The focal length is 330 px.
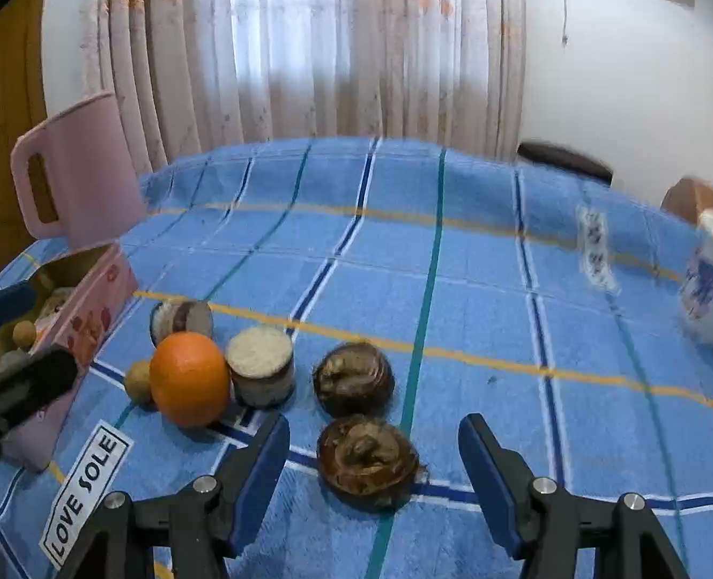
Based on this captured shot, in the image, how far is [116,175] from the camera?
1.133 ft

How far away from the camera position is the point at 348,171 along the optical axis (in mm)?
335

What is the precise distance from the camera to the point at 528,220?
0.27 meters

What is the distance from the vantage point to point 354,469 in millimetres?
108

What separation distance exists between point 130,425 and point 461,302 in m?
0.22

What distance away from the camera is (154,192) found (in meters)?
0.44

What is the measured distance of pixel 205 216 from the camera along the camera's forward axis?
1.177ft

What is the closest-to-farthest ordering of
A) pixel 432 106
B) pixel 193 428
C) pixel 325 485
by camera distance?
pixel 325 485
pixel 193 428
pixel 432 106

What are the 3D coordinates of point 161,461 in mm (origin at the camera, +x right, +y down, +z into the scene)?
(-99, 81, 126)

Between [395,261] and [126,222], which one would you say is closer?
[395,261]

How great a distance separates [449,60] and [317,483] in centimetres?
189.2

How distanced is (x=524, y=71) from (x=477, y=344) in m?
2.44

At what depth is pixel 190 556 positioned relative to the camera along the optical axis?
0.140 ft

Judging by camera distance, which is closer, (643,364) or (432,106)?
(643,364)

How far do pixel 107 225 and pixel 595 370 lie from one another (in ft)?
1.79

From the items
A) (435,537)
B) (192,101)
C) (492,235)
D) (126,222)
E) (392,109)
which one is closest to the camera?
(435,537)

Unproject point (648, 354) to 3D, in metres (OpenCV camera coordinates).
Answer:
(0.206, 0.037, 0.160)

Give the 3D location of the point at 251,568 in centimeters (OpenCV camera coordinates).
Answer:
(-4.3, 10.5, 8.8)

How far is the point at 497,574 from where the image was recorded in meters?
0.08

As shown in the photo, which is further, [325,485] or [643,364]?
[643,364]

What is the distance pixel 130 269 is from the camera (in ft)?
0.81

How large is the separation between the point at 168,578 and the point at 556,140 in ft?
8.52

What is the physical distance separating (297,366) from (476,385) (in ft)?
0.32
